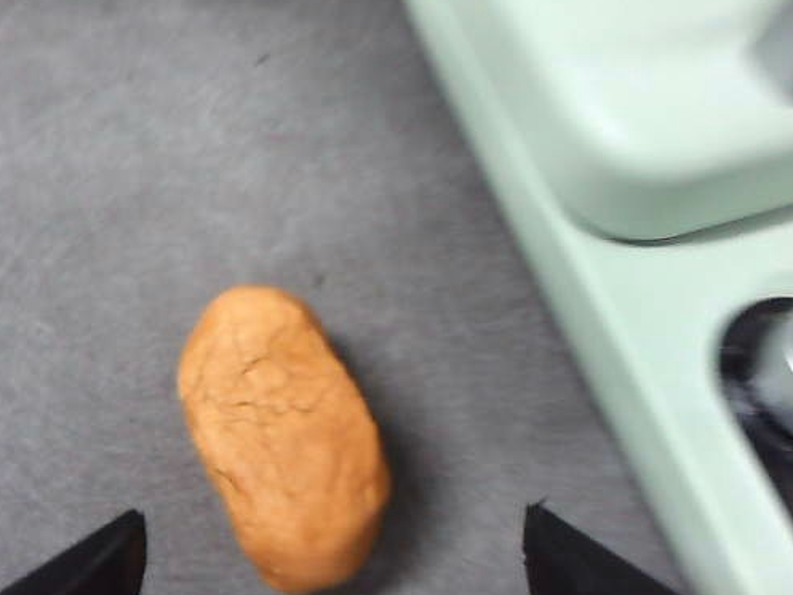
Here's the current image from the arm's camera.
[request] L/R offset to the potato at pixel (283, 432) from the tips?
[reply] Left: 0.015 metres
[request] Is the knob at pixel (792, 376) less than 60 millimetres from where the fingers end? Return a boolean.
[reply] False
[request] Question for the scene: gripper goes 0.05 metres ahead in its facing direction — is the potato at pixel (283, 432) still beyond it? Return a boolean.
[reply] True
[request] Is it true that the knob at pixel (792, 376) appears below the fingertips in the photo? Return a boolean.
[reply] False
